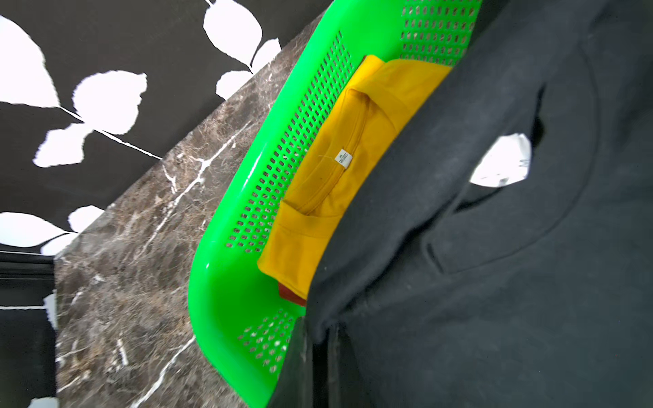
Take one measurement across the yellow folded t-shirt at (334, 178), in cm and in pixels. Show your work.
True size: about 25.7 cm
Opposite edges: (273, 277), (409, 60)
Size in the image = sqrt((409 - 273)^2 + (277 - 60)^2) = 256 px
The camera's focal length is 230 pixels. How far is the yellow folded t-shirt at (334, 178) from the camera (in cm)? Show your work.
Depth = focal length * true size / size in the image = 230 * 25.7 / 256 = 23.1 cm
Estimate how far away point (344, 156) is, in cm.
24.4
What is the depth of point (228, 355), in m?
0.166
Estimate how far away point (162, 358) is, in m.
0.296
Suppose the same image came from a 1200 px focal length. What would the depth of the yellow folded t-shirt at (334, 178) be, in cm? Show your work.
Depth = focal length * true size / size in the image = 1200 * 25.7 / 256 = 120.5 cm
